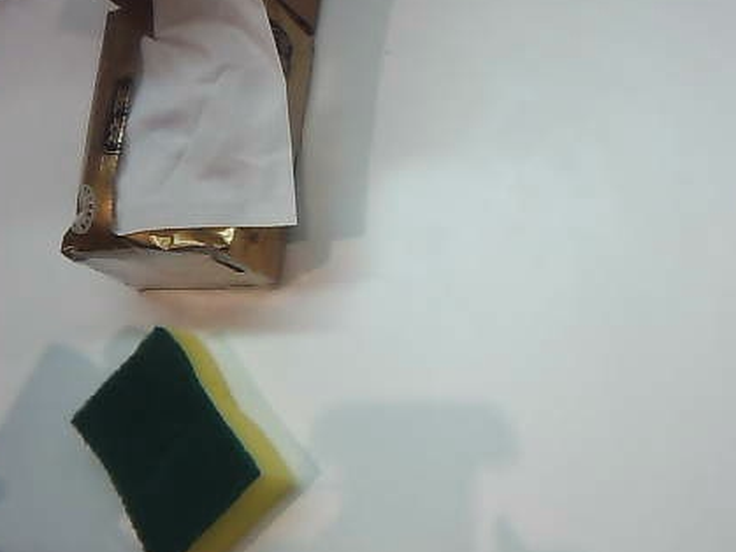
> Direction in the image for moving the cardboard box at (180, 257) to the sponge? Answer up or down.
down
> Looking at the gripper camera image, is the sponge wider than 200mm? Yes or no?
no
